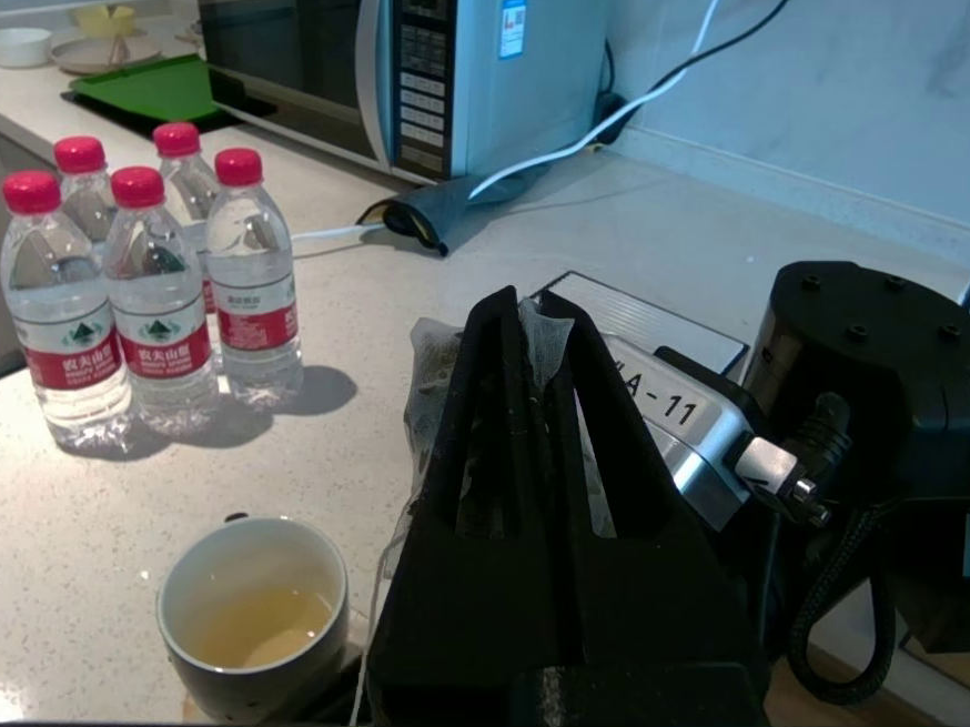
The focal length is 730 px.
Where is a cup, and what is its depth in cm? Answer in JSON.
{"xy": [265, 556], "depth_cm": 39.1}
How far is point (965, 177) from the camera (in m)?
0.816
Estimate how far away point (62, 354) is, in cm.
49.7
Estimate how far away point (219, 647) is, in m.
0.373
